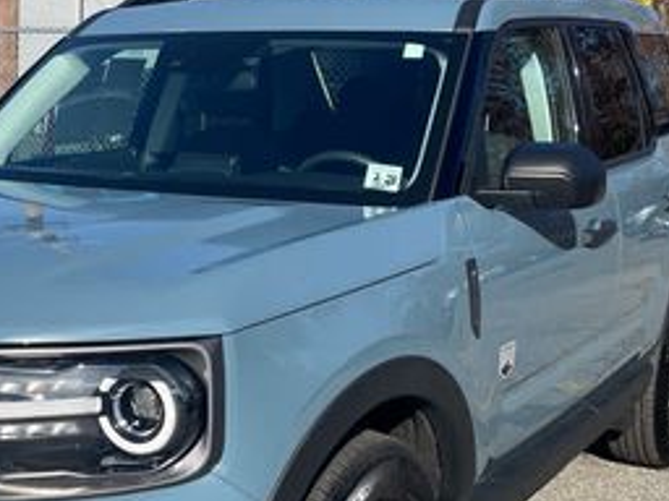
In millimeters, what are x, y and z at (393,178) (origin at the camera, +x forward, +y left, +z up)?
(3629, -149, 187)

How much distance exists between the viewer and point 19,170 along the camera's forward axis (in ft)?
13.4

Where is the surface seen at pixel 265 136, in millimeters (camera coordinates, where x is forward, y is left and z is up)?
(3908, 199, 324)

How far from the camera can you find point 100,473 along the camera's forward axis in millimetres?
2529

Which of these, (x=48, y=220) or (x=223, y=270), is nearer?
(x=223, y=270)

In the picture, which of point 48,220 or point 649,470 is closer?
point 48,220

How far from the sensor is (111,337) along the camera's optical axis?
252cm

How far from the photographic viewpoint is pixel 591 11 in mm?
5033

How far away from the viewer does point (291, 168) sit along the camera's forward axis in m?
3.76

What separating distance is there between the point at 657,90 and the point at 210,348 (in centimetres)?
360

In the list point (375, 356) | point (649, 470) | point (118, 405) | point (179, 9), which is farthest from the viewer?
point (649, 470)

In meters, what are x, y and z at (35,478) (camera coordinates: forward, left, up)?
(2.51, 0.56, -0.43)

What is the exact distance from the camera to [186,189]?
3736 millimetres

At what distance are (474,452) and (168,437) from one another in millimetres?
1254

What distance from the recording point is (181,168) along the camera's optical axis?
3.87 m

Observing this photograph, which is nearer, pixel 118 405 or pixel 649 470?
pixel 118 405

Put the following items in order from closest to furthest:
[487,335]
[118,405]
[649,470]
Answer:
[118,405] → [487,335] → [649,470]

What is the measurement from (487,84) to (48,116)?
1428 millimetres

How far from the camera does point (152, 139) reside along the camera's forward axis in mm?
4068

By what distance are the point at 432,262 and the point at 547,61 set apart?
135 centimetres

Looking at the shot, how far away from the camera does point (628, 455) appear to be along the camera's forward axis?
5.78 meters

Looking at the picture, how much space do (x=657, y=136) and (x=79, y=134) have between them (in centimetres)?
241

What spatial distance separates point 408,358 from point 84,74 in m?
1.82
